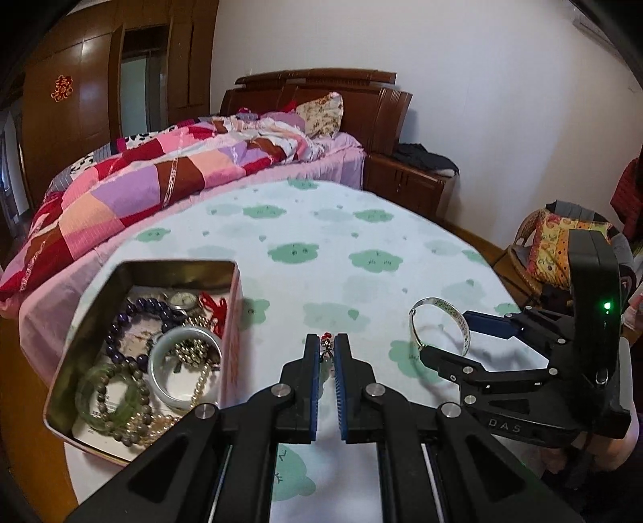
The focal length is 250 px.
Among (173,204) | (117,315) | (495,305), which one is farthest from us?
(173,204)

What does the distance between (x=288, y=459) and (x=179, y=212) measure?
1.317ft

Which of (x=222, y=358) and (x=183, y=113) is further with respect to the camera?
(x=183, y=113)

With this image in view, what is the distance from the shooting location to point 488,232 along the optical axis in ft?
4.82

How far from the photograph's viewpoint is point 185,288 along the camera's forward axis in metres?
0.24

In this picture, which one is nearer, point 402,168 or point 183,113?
point 402,168

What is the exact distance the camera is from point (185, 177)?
72.5cm

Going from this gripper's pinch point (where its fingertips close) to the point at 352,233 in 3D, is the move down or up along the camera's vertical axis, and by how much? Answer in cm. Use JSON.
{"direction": "up", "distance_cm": 9.9}

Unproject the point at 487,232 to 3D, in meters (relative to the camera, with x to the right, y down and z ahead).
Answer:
(1.174, -0.320, 1.477)

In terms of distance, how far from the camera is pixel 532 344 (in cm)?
14.3

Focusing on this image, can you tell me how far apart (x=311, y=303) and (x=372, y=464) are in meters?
0.17

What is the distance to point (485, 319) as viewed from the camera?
0.600 feet

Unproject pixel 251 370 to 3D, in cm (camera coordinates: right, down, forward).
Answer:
(-6.0, 7.7, 18.9)

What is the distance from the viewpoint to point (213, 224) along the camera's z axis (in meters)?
0.35

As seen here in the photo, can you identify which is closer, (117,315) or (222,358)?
(222,358)

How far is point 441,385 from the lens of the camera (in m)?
0.19

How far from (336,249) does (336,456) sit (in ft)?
0.81

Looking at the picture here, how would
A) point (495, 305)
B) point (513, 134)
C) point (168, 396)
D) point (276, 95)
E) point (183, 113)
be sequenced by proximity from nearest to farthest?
point (168, 396) < point (495, 305) < point (513, 134) < point (276, 95) < point (183, 113)

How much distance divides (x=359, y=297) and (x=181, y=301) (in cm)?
18.7

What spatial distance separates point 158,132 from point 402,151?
6.280 ft

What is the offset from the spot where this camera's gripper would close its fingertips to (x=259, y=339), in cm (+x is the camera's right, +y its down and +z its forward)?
(-5.8, 2.1, 8.4)

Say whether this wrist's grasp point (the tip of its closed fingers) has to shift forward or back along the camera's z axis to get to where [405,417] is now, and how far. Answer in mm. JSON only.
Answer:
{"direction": "back", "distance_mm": 67}

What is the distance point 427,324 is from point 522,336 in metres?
0.10

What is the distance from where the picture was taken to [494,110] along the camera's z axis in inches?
40.02

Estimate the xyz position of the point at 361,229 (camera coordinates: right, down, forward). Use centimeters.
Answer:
(5.6, -7.3, 36.9)

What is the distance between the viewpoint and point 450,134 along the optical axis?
4.238 feet

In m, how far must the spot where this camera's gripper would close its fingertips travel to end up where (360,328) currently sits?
0.11
